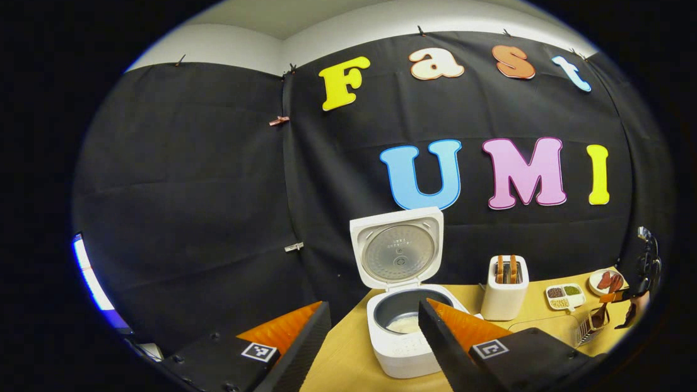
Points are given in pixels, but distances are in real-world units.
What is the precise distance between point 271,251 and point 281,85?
1.083 m

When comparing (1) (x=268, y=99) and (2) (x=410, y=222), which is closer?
(2) (x=410, y=222)

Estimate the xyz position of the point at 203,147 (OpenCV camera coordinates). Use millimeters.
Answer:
(-604, -238, 655)

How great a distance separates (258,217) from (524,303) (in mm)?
1124

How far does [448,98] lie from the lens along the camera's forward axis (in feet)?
2.115

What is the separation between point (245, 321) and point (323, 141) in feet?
3.313

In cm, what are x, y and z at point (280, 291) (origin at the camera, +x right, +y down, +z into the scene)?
(-33.8, 50.6, 82.4)

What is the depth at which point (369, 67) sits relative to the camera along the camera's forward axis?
2.556 ft

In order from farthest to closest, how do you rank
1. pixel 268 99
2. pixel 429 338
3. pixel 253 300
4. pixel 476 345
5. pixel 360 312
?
pixel 268 99 → pixel 253 300 → pixel 360 312 → pixel 429 338 → pixel 476 345

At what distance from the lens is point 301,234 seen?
0.991m

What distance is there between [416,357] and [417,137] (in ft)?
2.583

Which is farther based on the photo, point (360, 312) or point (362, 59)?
point (362, 59)

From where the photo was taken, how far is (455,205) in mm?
691

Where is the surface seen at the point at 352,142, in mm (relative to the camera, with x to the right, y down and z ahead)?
(13, -274, 872)

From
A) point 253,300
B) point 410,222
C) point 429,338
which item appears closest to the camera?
point 429,338

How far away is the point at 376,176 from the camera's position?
2.751ft

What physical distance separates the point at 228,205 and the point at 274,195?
0.794ft

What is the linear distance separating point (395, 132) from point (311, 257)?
795 mm

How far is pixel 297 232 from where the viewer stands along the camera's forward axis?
0.986m

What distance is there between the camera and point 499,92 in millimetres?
525

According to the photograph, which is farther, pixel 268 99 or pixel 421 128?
pixel 268 99

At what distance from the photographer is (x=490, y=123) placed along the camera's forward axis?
0.579m

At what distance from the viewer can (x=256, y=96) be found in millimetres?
886
